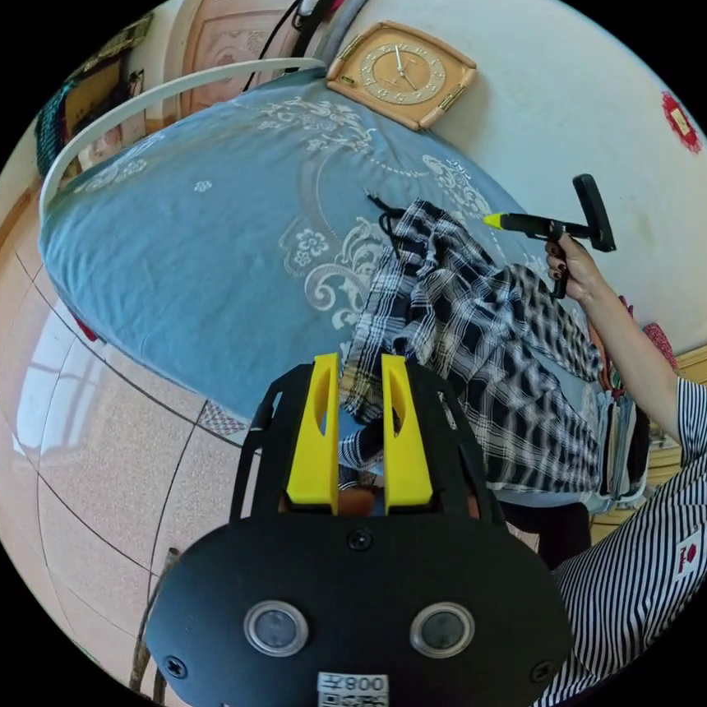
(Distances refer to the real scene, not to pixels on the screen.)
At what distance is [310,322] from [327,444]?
0.164m

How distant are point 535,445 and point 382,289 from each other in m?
0.383

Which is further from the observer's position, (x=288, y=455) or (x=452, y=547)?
(x=288, y=455)

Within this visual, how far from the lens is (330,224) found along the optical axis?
10.61 inches

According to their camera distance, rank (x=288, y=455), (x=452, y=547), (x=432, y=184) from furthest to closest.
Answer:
(x=432, y=184)
(x=288, y=455)
(x=452, y=547)

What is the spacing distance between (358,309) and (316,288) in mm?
51

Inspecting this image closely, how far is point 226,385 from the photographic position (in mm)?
188

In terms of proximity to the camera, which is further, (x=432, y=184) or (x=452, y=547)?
(x=432, y=184)

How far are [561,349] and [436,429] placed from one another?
2.184 feet

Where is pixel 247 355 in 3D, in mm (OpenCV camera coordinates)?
(-95, 1, 195)

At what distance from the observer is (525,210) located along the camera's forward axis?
2.119 feet

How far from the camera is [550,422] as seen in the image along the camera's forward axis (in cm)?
35.6

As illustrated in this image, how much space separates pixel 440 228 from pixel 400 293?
184 mm

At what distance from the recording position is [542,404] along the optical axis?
1.184 feet

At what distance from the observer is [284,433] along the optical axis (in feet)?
0.254

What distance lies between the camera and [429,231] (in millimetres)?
320

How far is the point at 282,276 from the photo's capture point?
226mm

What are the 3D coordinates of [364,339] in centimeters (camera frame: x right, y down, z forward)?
(1.1, -1.4, 22.1)

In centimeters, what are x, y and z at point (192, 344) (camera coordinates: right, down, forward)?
(-14.6, -1.0, 18.0)

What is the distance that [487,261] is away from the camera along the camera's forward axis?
374 mm

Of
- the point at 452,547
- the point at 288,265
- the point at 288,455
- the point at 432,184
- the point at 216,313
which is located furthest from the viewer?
the point at 432,184

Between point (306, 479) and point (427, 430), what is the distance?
0.150 ft

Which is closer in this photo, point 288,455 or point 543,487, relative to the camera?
point 288,455
